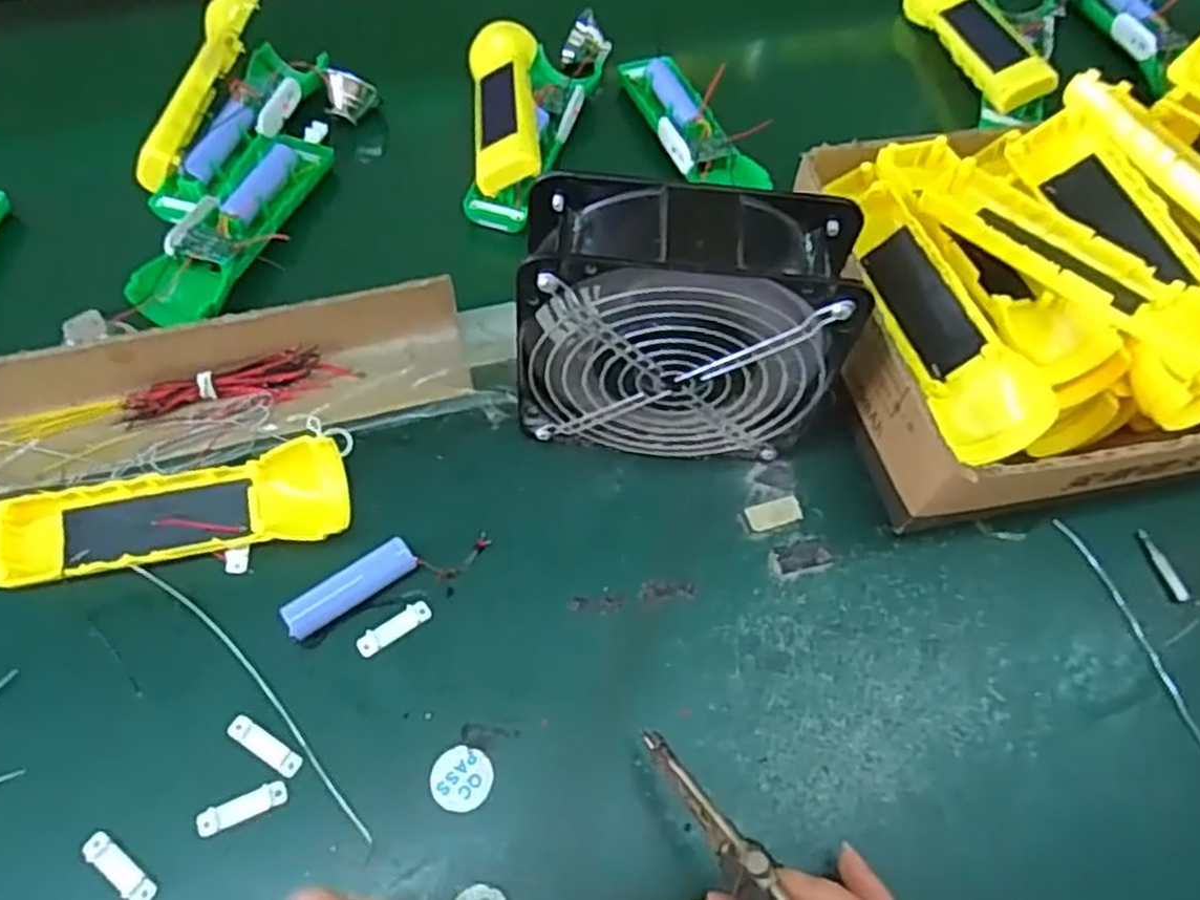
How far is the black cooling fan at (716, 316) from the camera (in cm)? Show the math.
Edge pixels: (517, 310), (871, 310)
Actual span: about 17.5 cm
Apparent span = 871 - 517 = 354 px
Focal length: about 820 px
Depth = focal length * actual span / apparent span = 820 * 17.5 / 354 = 40.5 cm
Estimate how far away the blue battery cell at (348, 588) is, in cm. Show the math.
Edge pixels: (286, 627), (410, 549)
Actual span: about 7.1 cm
Apparent span = sqrt((410 - 286)^2 + (627 - 549)^2) = 146 px
Depth = focal length * actual span / apparent span = 820 * 7.1 / 146 = 39.9 cm
